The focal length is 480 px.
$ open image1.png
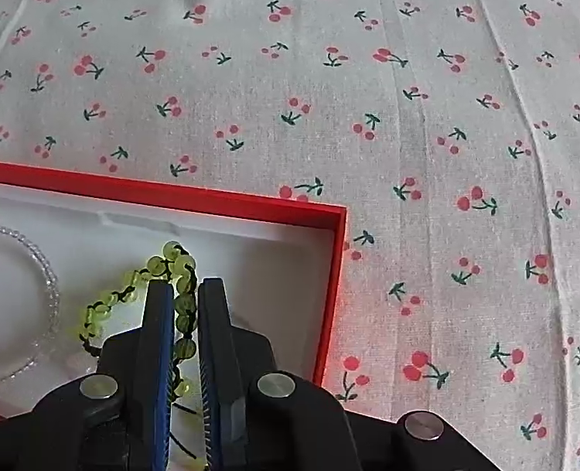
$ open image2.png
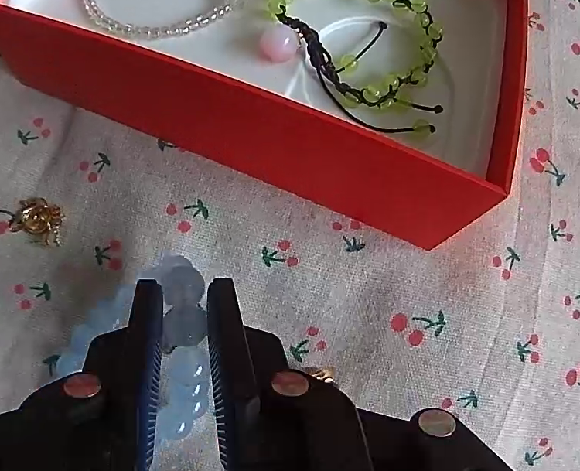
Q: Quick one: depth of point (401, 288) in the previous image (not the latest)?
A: 18.9 centimetres
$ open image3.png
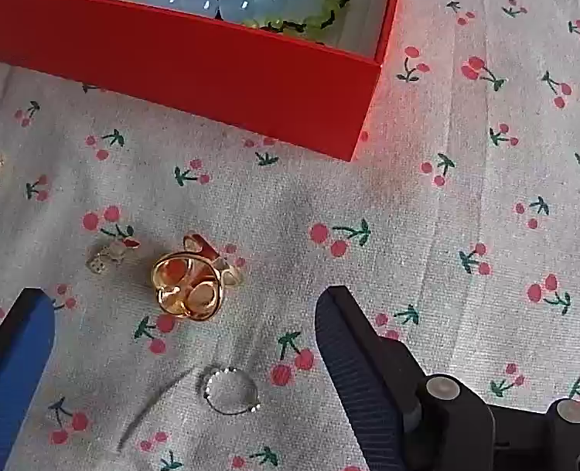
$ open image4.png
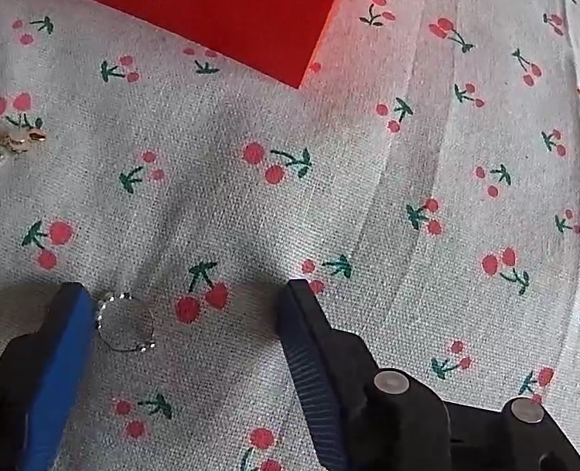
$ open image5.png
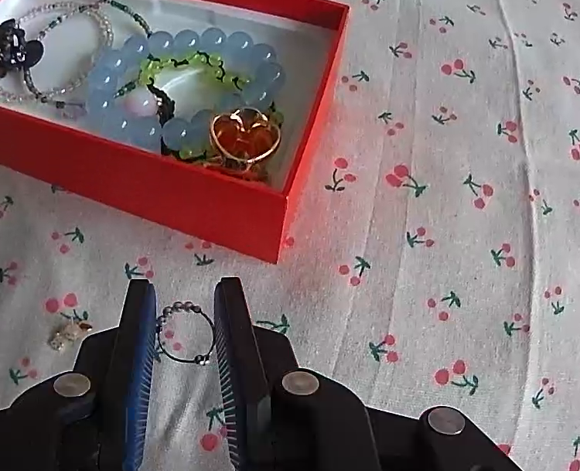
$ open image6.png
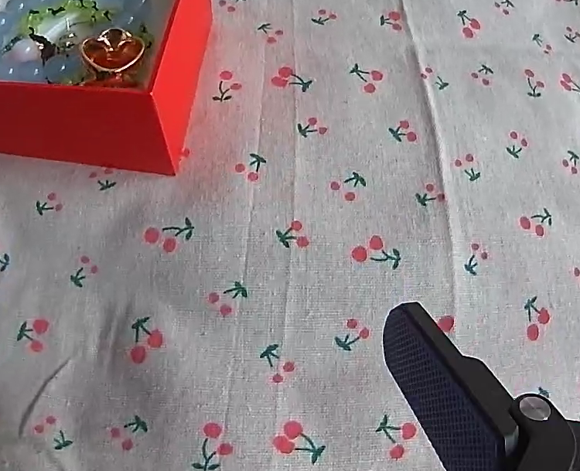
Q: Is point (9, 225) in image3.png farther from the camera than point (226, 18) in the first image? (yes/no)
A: no
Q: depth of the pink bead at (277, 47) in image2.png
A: 13.6 centimetres
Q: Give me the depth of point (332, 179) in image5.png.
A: 20.3 centimetres
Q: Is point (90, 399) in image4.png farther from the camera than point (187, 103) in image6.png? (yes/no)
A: no
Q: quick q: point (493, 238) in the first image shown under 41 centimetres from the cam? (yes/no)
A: yes
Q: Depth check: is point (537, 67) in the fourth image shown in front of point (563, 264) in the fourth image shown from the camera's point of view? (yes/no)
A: no
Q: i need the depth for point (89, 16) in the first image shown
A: 23.4 centimetres
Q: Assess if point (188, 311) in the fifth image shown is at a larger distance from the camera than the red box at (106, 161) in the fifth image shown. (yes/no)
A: yes
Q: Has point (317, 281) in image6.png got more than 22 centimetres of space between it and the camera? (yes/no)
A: no
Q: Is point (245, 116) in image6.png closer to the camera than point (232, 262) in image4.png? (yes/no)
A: no
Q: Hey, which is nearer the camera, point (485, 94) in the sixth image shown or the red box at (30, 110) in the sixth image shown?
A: the red box at (30, 110) in the sixth image shown
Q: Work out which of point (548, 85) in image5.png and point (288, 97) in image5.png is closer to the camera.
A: point (288, 97) in image5.png
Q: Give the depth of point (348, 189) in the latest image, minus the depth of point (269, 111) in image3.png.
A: 4.5 centimetres
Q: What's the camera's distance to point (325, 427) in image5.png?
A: 7.0 centimetres
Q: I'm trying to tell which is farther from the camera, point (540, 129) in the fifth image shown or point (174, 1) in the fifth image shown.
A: point (540, 129) in the fifth image shown
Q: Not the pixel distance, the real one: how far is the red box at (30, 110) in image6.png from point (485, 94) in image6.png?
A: 19.9 centimetres
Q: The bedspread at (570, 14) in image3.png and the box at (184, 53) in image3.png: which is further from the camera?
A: the bedspread
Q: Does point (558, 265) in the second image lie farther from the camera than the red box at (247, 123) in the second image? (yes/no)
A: yes
